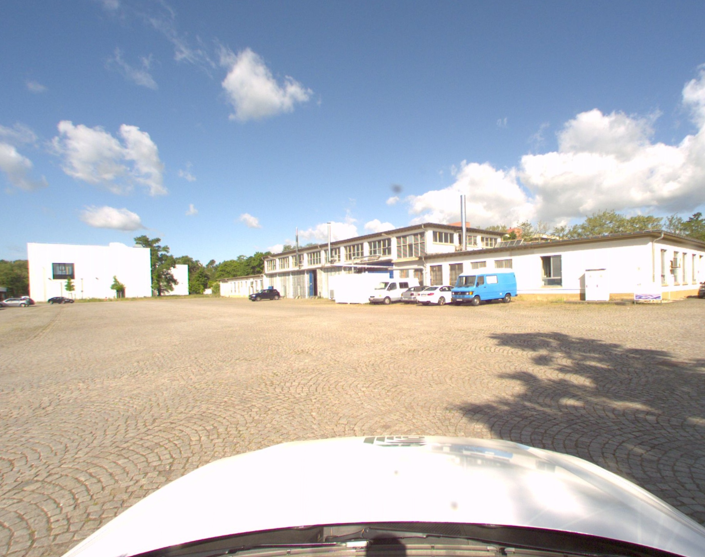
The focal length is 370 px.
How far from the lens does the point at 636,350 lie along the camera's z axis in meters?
8.05

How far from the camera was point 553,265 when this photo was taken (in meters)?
25.6

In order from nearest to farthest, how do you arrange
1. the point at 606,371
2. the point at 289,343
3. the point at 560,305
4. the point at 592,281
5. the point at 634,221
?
the point at 606,371, the point at 289,343, the point at 560,305, the point at 592,281, the point at 634,221

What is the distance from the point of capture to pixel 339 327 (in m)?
13.8

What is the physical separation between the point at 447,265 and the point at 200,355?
27.7m

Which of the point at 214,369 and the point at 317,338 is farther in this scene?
the point at 317,338

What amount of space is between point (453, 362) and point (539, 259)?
22.3m

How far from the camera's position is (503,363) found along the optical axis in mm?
7241

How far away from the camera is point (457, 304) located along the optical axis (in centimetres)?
2494

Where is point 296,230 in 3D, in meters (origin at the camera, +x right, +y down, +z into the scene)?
(-7.96, -6.96, 56.68)

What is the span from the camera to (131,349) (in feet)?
33.5

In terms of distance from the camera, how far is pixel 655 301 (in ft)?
67.0

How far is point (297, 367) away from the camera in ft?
24.3

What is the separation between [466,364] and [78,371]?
24.8ft

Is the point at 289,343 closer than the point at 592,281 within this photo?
Yes

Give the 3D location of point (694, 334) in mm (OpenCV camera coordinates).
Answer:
(9720, 1562, 9650)

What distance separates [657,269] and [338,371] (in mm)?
23287

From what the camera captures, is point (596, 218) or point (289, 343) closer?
point (289, 343)

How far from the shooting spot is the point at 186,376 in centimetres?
684

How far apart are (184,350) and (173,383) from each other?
137 inches

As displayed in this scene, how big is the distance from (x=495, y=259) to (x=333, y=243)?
2485 cm

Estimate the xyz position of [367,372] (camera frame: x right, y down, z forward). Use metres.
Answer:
(0.30, 1.73, 6.92)

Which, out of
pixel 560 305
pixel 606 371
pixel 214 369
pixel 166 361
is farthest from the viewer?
pixel 560 305
